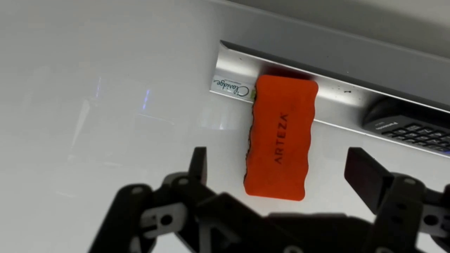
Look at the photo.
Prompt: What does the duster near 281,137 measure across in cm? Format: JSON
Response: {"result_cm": 5.6}

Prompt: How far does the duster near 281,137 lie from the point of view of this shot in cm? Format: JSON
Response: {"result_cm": 23.5}

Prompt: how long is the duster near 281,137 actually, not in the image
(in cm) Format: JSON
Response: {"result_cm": 11.1}

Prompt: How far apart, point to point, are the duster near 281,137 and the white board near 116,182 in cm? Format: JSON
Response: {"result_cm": 19.2}

